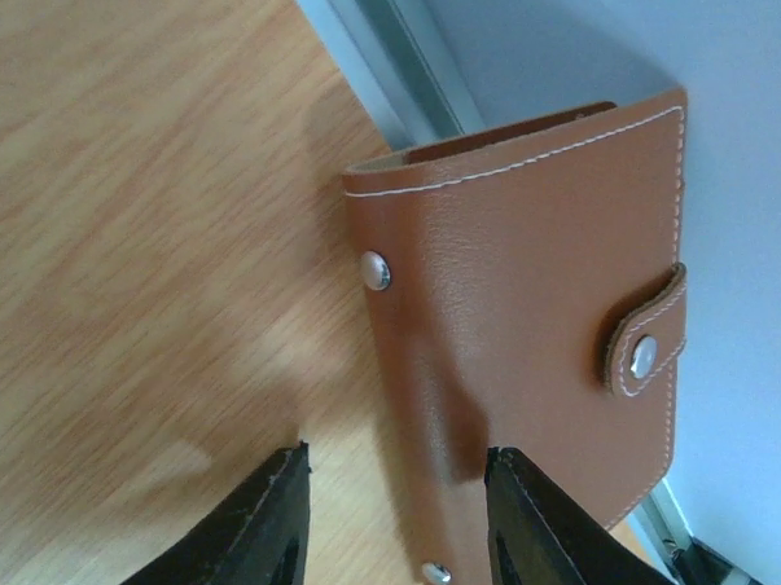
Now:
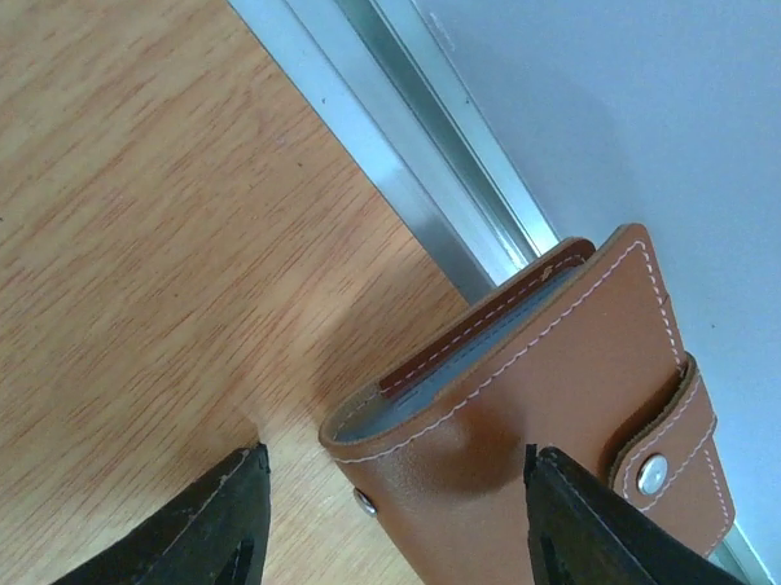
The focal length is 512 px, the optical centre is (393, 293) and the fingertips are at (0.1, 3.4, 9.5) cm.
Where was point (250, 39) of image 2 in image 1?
out of view
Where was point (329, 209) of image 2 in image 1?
[234, 8]
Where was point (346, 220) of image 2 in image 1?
[255, 27]
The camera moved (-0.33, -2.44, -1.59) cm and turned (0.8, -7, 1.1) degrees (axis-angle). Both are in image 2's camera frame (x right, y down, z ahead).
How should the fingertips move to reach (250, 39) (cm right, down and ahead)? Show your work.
Same point in image 1: out of view, so can't triangulate
Estimated depth ≈ 8.0 cm
Right of the camera = (x - centre x) * depth / focal length = (250 - 393) * 8.0 / 512 = -2.2 cm
Down from the camera = (y - centre y) * depth / focal length = (39 - 293) * 8.0 / 512 = -4.0 cm
From the fingertips = (right, down, depth) - fingertips = (-2.2, -4.0, 8.0) - (0.1, 3.4, 9.5) = (-2.3, -7.4, -1.5) cm
Between the fingers? no
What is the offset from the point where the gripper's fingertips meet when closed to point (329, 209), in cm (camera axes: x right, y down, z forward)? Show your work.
Same point in image 1: (234, 8)
Lens distortion: small
Corrected for the turn = (234, 8) rotated by (-0.8, 7, -1.1) degrees = (296, 28)
Disparity in y = 28 - 209 = -181 px
Pixels from centre = 28 - 293 = -265 px
Depth = (focal length * move down - pixels from centre * move ahead) / disparity = (512 * (-2.44) - (-265) * (-1.59)) / (-181) = (-1249.28 - 421.35) / (-181) = -1670.63 / (-181) = 9.2 cm
Right of the camera = (x - centre x) * depth / focal length = (329 - 393) * 9.2 / 512 = -1.1 cm
Down from the camera = (y - centre y) * depth / focal length = (209 - 293) * 9.2 / 512 = -1.5 cm
From the fingertips = (right, down, depth) - fingertips = (-1.1, -1.5, 9.2) - (0.1, 3.4, 9.5) = (-1.2, -4.9, -0.3) cm
Between the fingers? no
